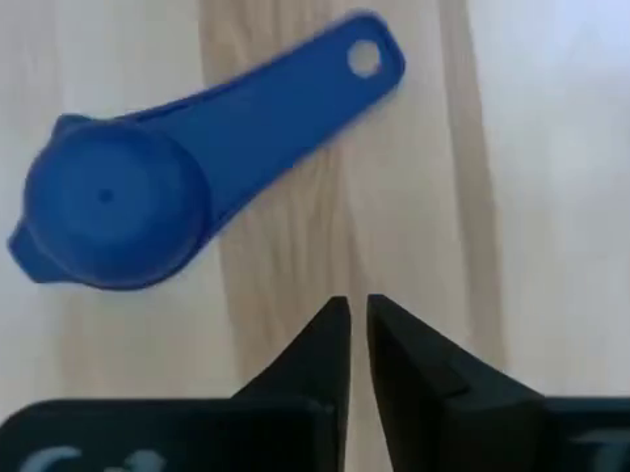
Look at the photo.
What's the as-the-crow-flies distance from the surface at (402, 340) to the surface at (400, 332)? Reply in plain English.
That's roughly 4 mm.

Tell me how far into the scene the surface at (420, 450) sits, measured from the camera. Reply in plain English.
It's about 67 mm away.

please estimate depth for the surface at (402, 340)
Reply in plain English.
Approximately 78 mm.

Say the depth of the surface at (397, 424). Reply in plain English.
I'd estimate 79 mm.

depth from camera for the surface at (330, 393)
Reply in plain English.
60 mm.

